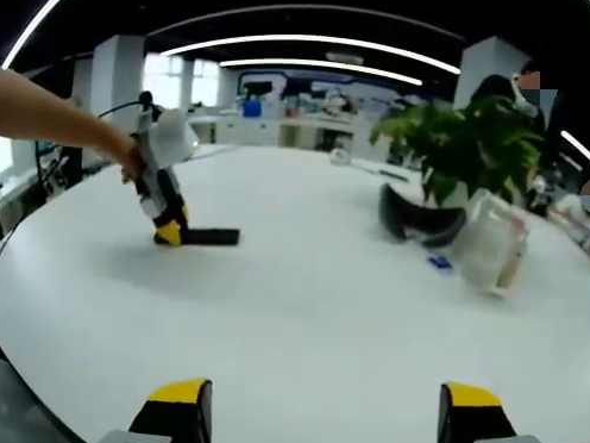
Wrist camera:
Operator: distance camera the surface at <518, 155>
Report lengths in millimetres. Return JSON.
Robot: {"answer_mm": 312}
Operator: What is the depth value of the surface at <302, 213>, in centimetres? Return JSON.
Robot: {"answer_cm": 51.1}
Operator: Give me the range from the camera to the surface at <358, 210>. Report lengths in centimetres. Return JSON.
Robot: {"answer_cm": 54.9}
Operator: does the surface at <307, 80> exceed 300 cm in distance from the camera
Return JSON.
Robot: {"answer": true}
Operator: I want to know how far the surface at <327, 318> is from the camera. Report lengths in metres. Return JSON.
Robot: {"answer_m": 0.270}
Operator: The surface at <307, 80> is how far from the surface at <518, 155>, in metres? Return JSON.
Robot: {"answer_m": 4.906}
